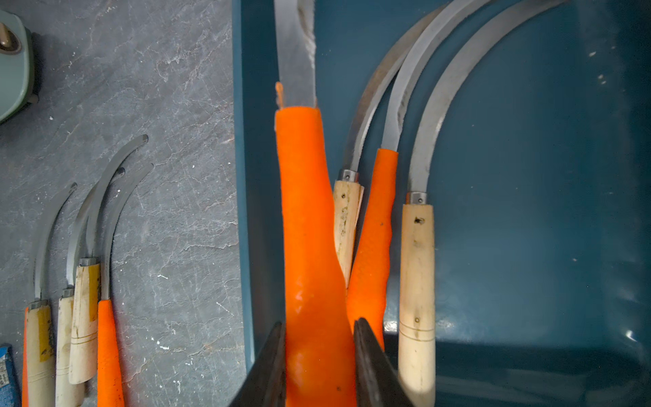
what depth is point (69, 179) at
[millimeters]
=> 313mm.
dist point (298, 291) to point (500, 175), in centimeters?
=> 16.4cm.
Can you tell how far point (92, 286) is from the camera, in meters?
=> 0.277m.
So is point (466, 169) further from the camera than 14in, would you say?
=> No.
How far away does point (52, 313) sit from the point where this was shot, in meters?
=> 0.317m.
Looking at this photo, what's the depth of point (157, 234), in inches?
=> 10.3in.
